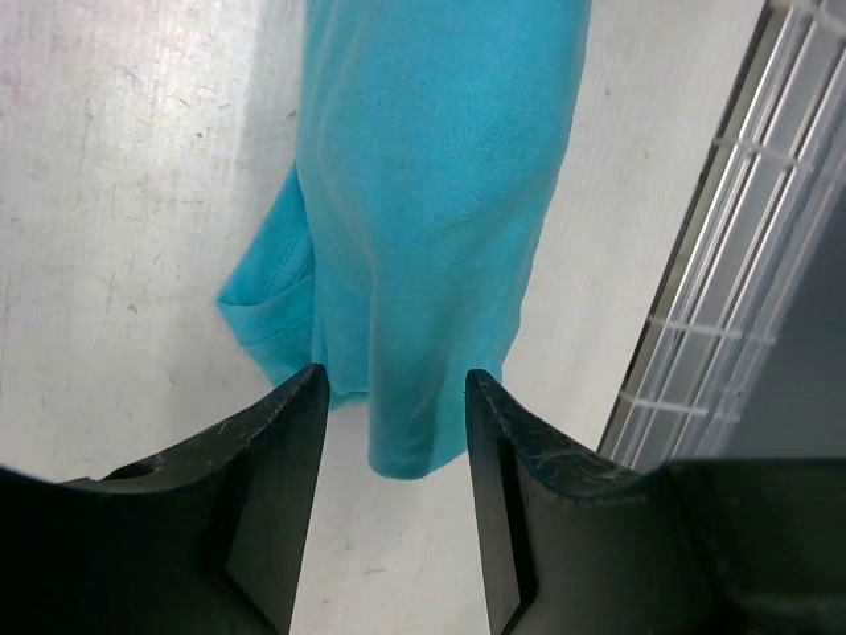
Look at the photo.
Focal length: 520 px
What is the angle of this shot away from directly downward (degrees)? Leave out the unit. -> 27
